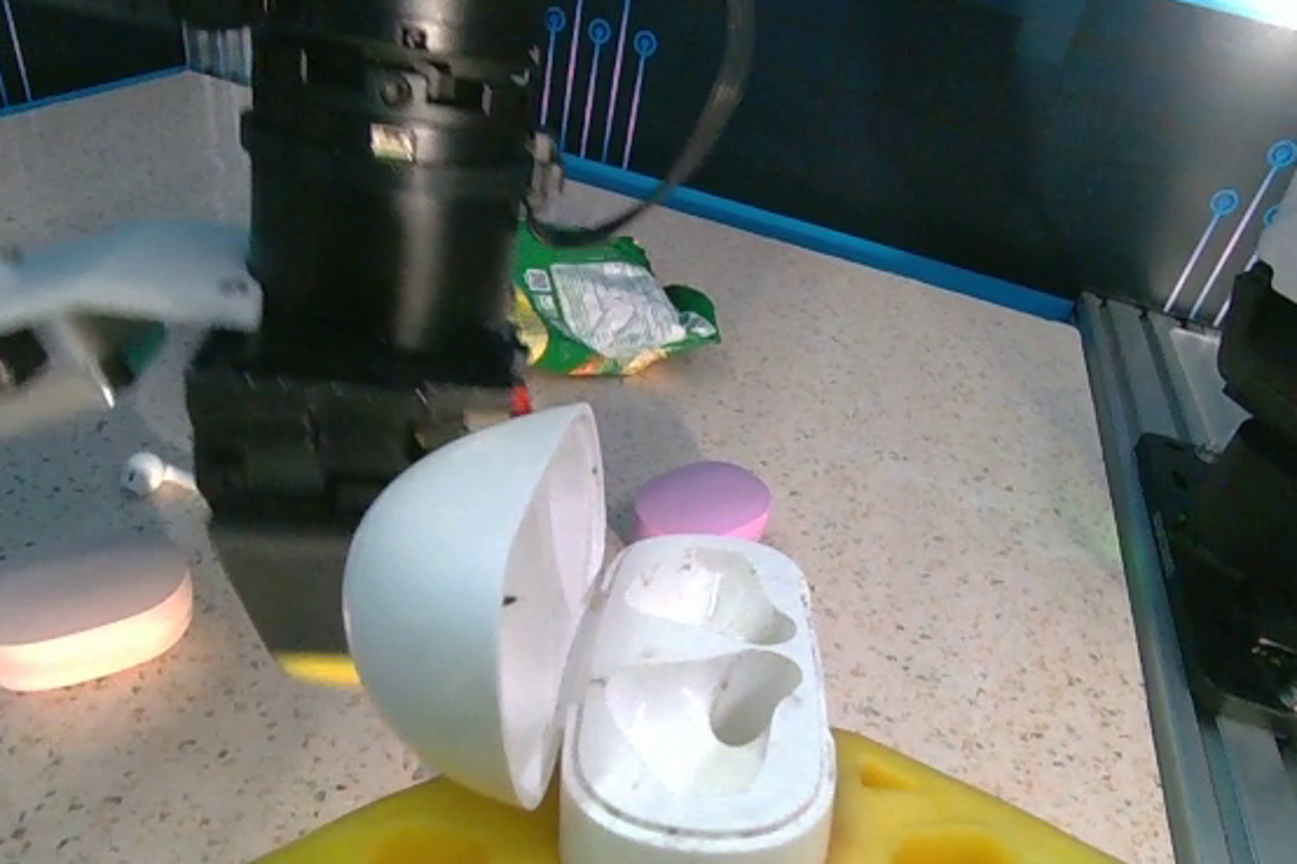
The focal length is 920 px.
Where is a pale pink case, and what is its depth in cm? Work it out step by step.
Position in the image: (71, 614)
Endpoints: (61, 556), (92, 679)
Span in pixels = √((92 − 61)² + (679 − 556)²) = 127 px
Physical span ≈ 3.8 cm
Depth = focal length × physical span ÷ span in pixels = 920 × 3.8 ÷ 127 = 27.5 cm
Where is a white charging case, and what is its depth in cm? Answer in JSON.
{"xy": [698, 766], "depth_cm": 6.3}
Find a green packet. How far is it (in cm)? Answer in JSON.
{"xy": [609, 312], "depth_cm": 45.9}
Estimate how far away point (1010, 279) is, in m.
0.693
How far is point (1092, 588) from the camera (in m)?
0.391
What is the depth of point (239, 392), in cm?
16.3
